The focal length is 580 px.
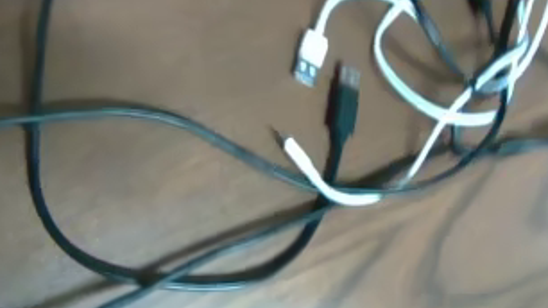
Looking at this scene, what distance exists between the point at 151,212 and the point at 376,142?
13.5cm

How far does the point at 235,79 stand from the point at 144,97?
5.0 centimetres

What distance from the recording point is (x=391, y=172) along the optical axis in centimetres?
33.5

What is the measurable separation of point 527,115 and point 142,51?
250mm

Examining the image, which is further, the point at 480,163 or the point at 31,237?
the point at 480,163

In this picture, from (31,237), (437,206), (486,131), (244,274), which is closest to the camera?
(31,237)

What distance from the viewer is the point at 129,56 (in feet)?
0.96

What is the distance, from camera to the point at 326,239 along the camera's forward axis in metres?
0.31

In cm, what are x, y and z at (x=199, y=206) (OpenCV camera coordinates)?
(-3.7, 2.6, 29.1)

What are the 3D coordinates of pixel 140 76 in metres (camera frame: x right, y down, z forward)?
(-0.067, -0.039, 0.292)

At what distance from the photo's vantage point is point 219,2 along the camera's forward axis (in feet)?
1.03

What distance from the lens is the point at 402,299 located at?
323mm

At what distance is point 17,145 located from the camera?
0.871ft

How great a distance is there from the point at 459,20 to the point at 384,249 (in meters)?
0.16

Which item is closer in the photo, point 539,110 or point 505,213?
point 505,213

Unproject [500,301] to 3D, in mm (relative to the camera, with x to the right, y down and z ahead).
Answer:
(136, 89, 347)

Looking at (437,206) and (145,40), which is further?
(437,206)

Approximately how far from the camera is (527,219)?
365 mm

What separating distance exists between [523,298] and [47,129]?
289mm

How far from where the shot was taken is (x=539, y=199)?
1.221 ft

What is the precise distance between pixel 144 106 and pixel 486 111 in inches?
8.43

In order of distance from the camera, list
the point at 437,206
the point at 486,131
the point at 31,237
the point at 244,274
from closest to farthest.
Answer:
the point at 31,237 < the point at 244,274 < the point at 437,206 < the point at 486,131

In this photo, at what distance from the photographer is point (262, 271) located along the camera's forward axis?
296mm
